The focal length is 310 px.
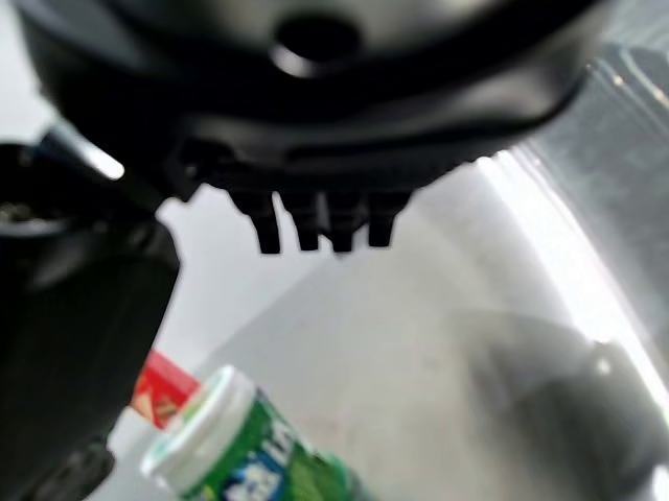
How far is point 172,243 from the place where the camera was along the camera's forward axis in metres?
0.07

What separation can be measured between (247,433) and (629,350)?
0.583 feet

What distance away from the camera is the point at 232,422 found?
0.433 feet

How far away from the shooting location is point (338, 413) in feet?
0.78

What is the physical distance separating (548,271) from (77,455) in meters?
0.23

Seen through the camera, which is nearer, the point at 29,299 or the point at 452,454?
the point at 29,299

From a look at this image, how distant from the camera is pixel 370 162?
0.06 meters

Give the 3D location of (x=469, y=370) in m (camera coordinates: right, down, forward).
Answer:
(0.078, 0.062, 0.180)

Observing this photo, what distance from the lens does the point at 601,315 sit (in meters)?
0.16

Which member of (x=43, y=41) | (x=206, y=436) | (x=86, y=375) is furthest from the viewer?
(x=206, y=436)

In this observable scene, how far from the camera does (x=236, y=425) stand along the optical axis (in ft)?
0.44

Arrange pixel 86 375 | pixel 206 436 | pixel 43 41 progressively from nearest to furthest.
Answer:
pixel 43 41 → pixel 86 375 → pixel 206 436

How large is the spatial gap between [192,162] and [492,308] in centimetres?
19.4

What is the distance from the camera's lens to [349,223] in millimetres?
143

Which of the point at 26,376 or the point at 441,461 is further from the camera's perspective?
the point at 441,461

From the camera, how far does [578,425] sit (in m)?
0.13

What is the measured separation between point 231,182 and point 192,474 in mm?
120

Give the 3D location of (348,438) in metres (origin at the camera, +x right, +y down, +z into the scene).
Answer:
(0.010, 0.119, 0.211)

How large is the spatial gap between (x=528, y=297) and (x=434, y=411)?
8.8cm

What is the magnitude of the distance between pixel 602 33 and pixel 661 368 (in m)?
0.15

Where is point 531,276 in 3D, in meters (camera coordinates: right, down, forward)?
(0.125, 0.009, 0.198)

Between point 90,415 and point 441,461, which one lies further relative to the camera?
point 441,461

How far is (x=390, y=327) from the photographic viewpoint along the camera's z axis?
0.27 meters
